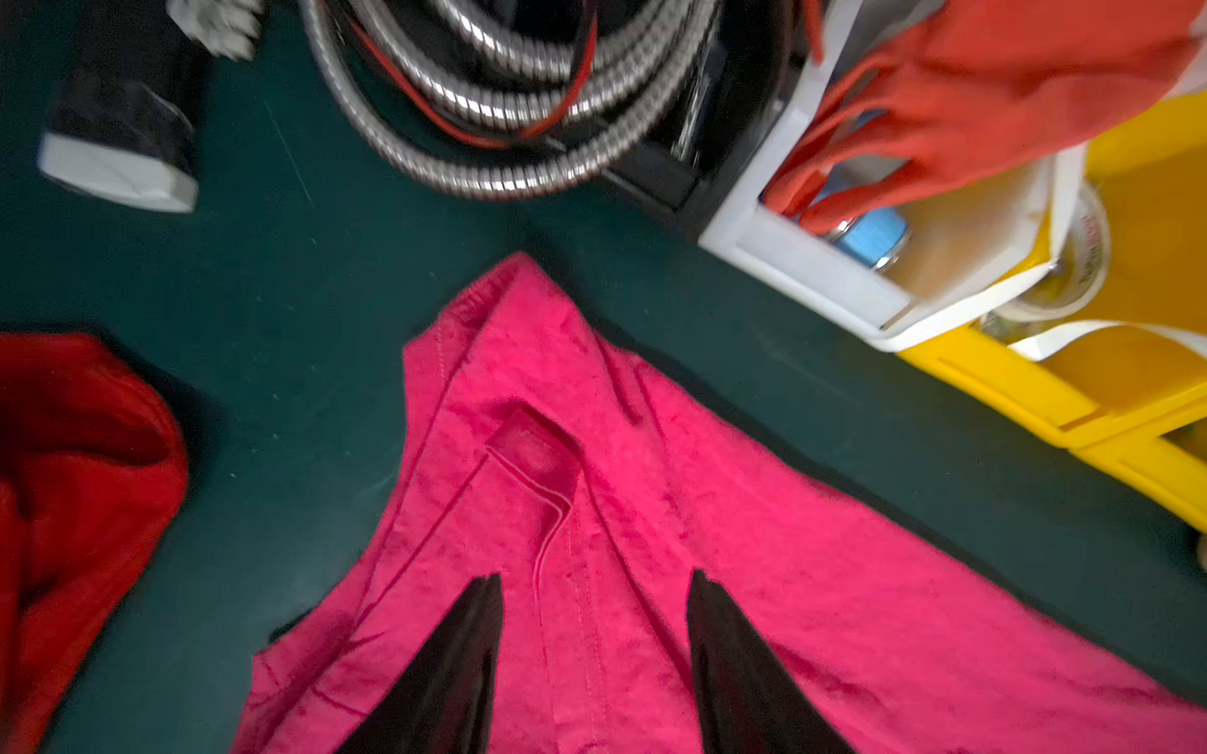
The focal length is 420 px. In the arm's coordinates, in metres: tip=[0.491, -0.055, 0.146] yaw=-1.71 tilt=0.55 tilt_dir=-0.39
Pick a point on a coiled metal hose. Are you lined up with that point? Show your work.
Coiled metal hose: at (508, 180)
Going straight down, the gripper lands at: (563, 493)
Error right in the image ≈ -0.025 m
Error up in the image ≈ 0.131 m
Image right, in the arm's axes = (cos(yaw), sin(yaw)) = (cos(-1.71), sin(-1.71)) = (-0.139, -0.990)
Image up, in the arm's axes = (-sin(yaw), cos(yaw)) = (0.990, -0.139)
Move = error right × image right + error up × image up = -0.025 × (-0.139, -0.990) + 0.131 × (0.990, -0.139) = (0.133, 0.007) m
New position = tip + move = (0.491, -0.055) + (0.133, 0.007) = (0.624, -0.048) m
Length of the move = √(0.133² + 0.007²) = 0.133 m
Lined up (within 0.02 m)? 0.133 ≥ 0.02, so no
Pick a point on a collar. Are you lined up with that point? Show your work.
Collar: at (528, 451)
Going straight down, the gripper lands at: (563, 493)
Error right in the image ≈ -0.018 m
Error up in the image ≈ 0.019 m
Image right, in the arm's axes = (cos(yaw), sin(yaw)) = (cos(-1.71), sin(-1.71)) = (-0.139, -0.990)
Image up, in the arm's axes = (-sin(yaw), cos(yaw)) = (0.990, -0.139)
Move = error right × image right + error up × image up = -0.018 × (-0.139, -0.990) + 0.019 × (0.990, -0.139) = (0.021, 0.015) m
New position = tip + move = (0.491, -0.055) + (0.021, 0.015) = (0.512, -0.040) m
Length of the move = √(0.021² + 0.015²) = 0.026 m
Lined up (within 0.02 m)? 0.026 ≥ 0.02, so no
